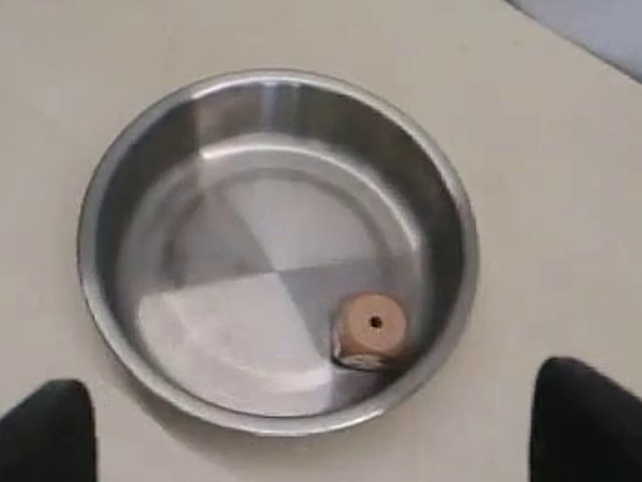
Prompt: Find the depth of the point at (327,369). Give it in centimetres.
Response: Roughly 42 cm

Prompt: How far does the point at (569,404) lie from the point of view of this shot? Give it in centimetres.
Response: Roughly 10 cm

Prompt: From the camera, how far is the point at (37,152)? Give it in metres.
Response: Roughly 0.46 m

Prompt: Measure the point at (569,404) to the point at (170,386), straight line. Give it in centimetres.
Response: Roughly 28 cm

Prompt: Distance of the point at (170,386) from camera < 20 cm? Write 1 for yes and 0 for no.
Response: 0

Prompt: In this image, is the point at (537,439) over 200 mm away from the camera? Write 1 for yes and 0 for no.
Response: 0

